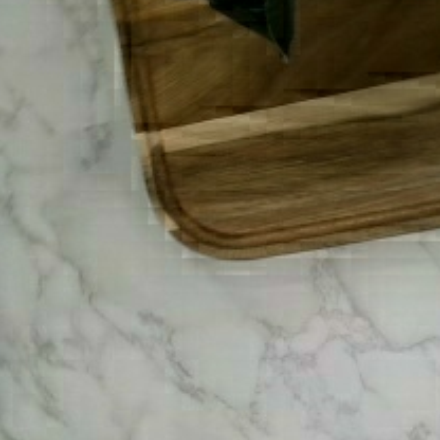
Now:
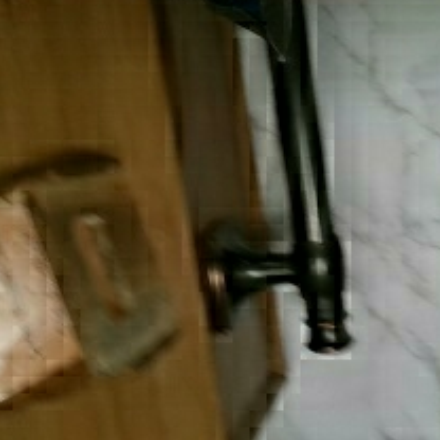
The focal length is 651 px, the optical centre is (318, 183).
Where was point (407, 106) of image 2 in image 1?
[39, 234]
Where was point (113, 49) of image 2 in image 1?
out of view
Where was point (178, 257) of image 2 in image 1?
out of view
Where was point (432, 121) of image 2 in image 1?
[61, 247]
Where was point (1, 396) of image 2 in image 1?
out of view
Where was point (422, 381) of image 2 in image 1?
out of view
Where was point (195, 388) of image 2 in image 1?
out of view
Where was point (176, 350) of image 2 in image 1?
out of view
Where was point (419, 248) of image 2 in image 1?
[52, 369]
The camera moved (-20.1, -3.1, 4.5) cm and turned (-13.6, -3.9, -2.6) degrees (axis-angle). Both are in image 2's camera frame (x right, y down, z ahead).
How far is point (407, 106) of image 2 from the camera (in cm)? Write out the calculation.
Match in image 1: (39, 234)
Lens distortion: small
Without the rotation = (39, 234) rotated by (13.6, 3.9, 2.6) degrees = (89, 68)
Disparity in x = 89 - 407 = -318 px
Pixels from centre = 89 - 318 = -229 px
Depth = (focal length * move right - pixels from centre * move ahead) / disparity = (651 * (-20.1) - (-229) * 4.5) / (-318) = (-13085.1 - (-1030.5)) / (-318) = -12054.6 / (-318) = 37.9 cm
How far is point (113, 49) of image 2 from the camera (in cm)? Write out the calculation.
Match in image 1: out of view, so can't triangulate
Depth ≈ 27.1 cm
